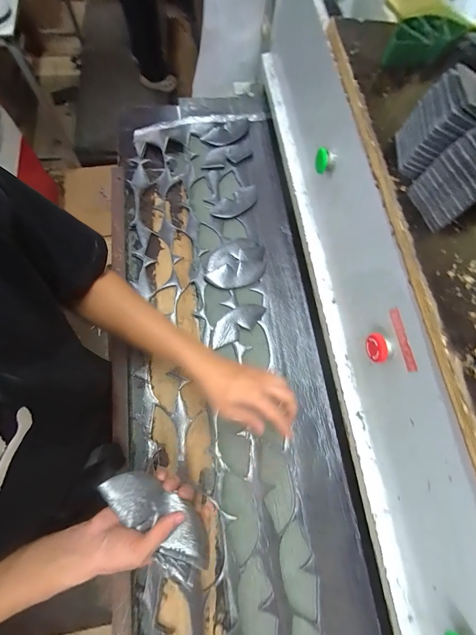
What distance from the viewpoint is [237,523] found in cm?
49.1

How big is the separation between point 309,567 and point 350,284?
49.0 cm

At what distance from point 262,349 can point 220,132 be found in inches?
25.08

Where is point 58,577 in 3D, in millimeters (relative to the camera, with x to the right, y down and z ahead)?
(-197, 285, 308)

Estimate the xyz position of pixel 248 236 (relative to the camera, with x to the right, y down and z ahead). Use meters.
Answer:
(0.026, -0.197, 0.684)

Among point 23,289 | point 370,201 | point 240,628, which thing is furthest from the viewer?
point 240,628

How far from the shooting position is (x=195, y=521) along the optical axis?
0.35 metres

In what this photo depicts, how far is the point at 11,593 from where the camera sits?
0.30m

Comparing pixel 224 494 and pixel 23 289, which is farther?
pixel 224 494

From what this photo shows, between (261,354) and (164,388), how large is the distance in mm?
210

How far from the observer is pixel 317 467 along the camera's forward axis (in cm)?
52.9

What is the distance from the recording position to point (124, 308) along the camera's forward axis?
0.41 meters

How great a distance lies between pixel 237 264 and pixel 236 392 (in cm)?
33.6

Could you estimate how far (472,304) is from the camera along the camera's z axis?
0.30 m

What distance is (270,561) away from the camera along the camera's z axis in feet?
1.57

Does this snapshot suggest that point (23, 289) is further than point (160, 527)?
No

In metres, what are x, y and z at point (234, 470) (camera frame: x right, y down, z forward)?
(-0.007, 0.281, 0.516)

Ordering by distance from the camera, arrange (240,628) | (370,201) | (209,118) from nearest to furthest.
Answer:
(370,201), (240,628), (209,118)

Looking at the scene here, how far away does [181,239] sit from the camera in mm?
680

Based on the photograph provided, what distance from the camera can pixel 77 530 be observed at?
341 mm

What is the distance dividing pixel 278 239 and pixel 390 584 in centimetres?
65.7

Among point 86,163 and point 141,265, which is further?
point 86,163

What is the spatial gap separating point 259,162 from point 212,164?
0.13 meters
